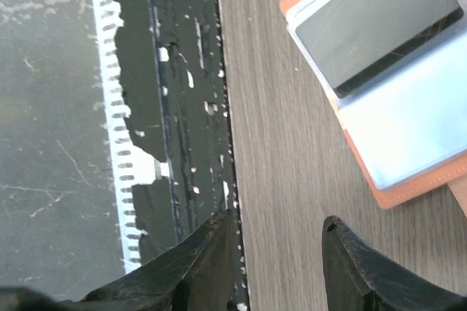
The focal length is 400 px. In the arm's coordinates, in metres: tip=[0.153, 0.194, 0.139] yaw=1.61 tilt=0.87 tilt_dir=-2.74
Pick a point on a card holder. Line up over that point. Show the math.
Card holder: pixel (443, 119)
Where the gripper would land: (354, 188)
Offset right in the picture: about 0.056 m
Offset up in the picture: about 0.044 m
Picture right, in the arm's axes = (cos(yaw), sin(yaw)) = (cos(1.61), sin(1.61)) = (-0.039, 0.999)
Picture up, in the arm's axes = (-sin(yaw), cos(yaw)) = (-0.999, -0.039)
Move = offset right * picture right + offset up * picture up = 0.056 * (-0.039, 0.999) + 0.044 * (-0.999, -0.039) = (-0.046, 0.054) m
Goal = tip + move = (0.153, 0.194) + (-0.046, 0.054) = (0.107, 0.248) m
Length of the move = sqrt((-0.046)^2 + 0.054^2) = 0.071 m
Lined up to begin with (within 0.02 m)? 0.071 >= 0.02, so no
